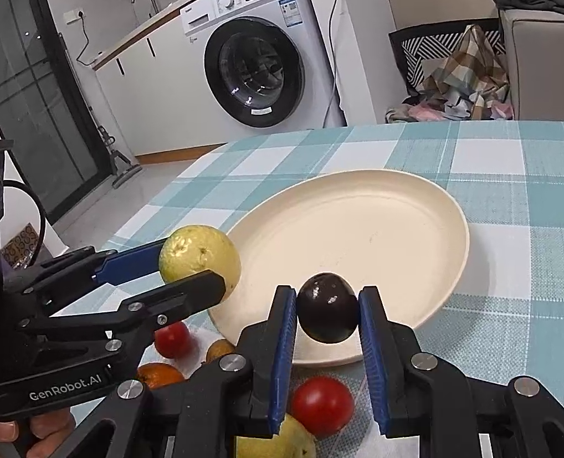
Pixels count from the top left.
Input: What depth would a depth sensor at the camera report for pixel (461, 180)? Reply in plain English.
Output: The range from the camera to pixel (461, 180) is 28.3 centimetres.
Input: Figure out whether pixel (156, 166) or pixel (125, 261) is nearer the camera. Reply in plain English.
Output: When pixel (125, 261) and pixel (156, 166) are compared by distance to the camera, the closer is pixel (125, 261).
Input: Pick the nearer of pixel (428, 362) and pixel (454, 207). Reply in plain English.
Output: Weighing pixel (428, 362) against pixel (454, 207) for camera distance, the nearer is pixel (428, 362).
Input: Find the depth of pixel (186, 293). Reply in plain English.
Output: Pixel (186, 293) sits 15.9 centimetres from the camera.
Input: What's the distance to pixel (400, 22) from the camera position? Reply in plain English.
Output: Looking through the camera, pixel (400, 22) is about 132.9 centimetres away.
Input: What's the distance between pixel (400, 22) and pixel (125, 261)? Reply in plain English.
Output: Going straight from pixel (400, 22) to pixel (125, 261) covers 164.3 centimetres.
